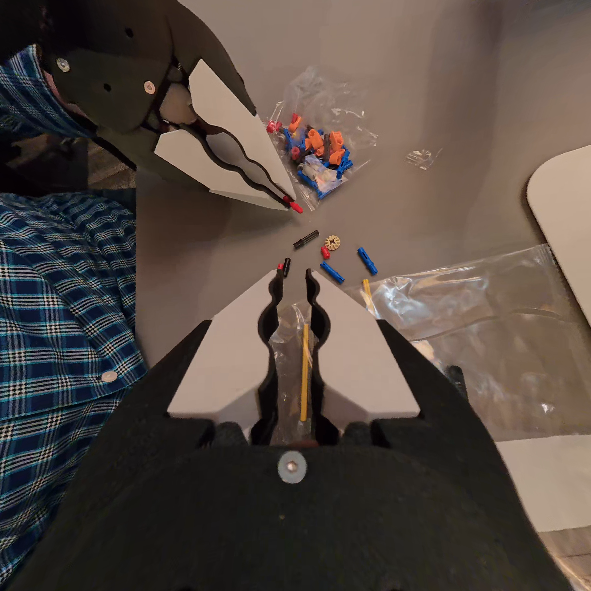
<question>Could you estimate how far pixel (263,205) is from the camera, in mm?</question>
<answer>approximately 205 millimeters</answer>
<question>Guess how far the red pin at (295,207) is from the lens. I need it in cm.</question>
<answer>approximately 21 centimeters</answer>
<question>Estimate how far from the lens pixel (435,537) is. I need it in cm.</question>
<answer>approximately 4 centimeters</answer>
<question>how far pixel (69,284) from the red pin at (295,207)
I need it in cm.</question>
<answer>approximately 20 centimeters</answer>
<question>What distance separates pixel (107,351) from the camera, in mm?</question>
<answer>approximately 210 millimeters</answer>
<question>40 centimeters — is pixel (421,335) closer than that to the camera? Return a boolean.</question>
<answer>true</answer>
